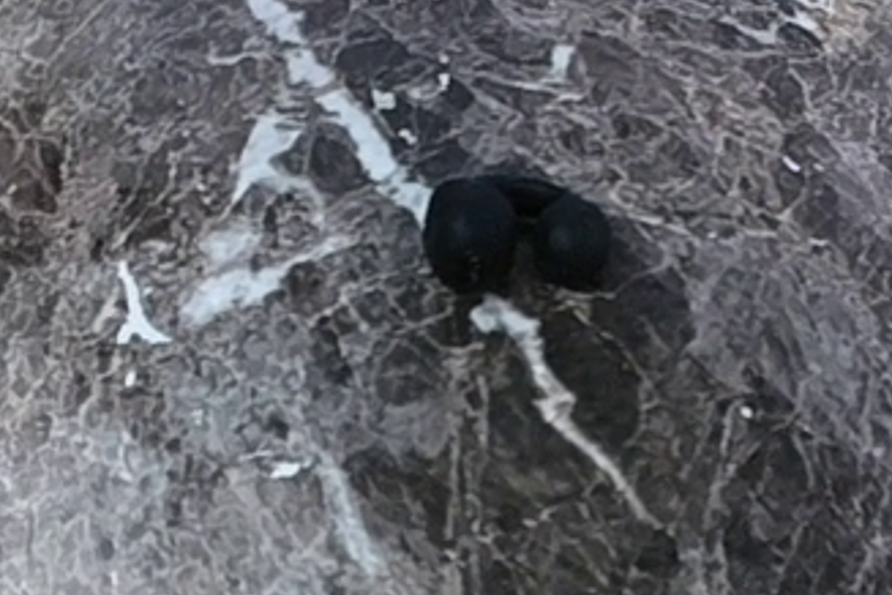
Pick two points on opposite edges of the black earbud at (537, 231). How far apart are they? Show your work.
Physical size ≈ 2.7 cm
Opposite edges: (423, 237), (609, 228)
Apparent size = √((609 − 423)² + (237 − 228)²) = 186 px
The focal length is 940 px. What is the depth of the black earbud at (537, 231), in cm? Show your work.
Distance = focal length × physical size ÷ apparent size = 940 × 2.7 ÷ 186 = 13.6 cm
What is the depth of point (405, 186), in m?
0.146
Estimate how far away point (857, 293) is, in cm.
14.2
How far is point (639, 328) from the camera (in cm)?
13.6
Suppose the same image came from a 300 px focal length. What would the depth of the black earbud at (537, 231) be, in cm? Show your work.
Distance = focal length × physical size ÷ apparent size = 300 × 2.7 ÷ 186 = 4.4 cm
